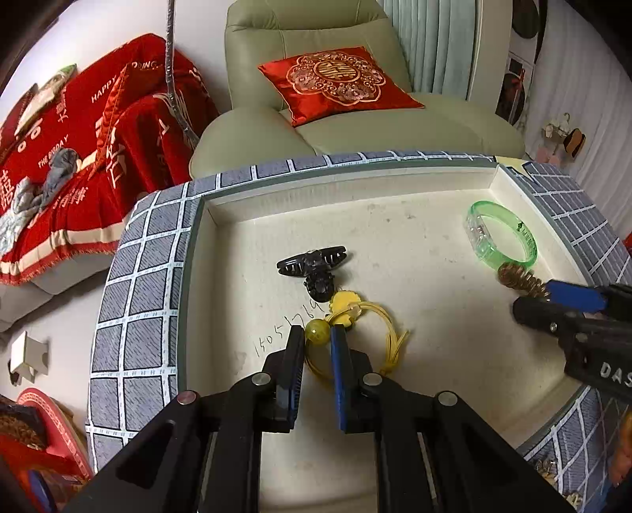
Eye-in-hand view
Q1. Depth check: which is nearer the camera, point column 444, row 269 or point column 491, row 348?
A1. point column 491, row 348

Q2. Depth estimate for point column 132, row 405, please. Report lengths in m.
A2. 0.103 m

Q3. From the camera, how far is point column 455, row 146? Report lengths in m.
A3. 0.466 m

